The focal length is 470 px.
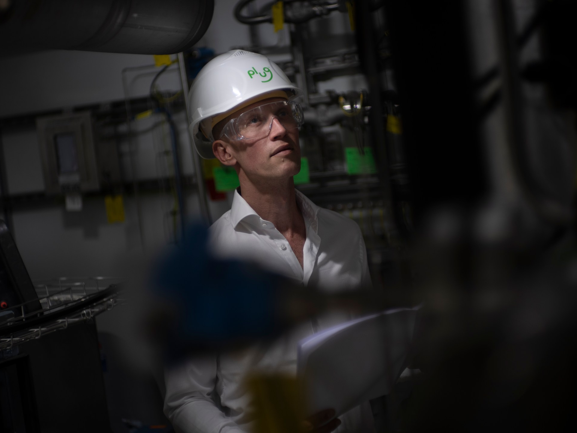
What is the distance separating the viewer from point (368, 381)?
0.58m

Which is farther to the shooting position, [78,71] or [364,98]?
[78,71]

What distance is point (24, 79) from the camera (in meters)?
2.89

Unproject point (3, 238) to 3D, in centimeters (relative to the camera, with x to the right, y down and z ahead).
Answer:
(-79, 6, 129)

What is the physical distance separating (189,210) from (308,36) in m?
1.15

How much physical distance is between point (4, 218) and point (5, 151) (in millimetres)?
430

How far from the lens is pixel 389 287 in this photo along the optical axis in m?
0.37

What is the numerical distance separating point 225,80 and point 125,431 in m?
1.59

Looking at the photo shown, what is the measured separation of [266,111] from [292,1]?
4.16 ft

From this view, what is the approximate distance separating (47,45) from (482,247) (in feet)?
1.71

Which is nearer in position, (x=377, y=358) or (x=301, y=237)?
(x=377, y=358)

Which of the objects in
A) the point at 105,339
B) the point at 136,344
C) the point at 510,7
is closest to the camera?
the point at 510,7

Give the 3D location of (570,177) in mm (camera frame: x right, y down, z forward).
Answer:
(181, -25, 307)

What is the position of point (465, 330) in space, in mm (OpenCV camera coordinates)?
(109, 70, 294)

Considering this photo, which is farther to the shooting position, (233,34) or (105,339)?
(233,34)

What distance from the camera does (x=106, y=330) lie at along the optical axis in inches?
64.2

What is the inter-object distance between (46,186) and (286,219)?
2.04m

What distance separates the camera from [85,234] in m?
2.88

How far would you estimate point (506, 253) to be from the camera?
11.2 inches

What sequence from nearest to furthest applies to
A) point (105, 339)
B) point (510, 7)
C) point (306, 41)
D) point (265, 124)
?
point (510, 7) → point (265, 124) → point (105, 339) → point (306, 41)

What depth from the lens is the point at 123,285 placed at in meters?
0.39

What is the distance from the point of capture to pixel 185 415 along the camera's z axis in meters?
0.83

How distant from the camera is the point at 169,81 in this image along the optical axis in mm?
2674
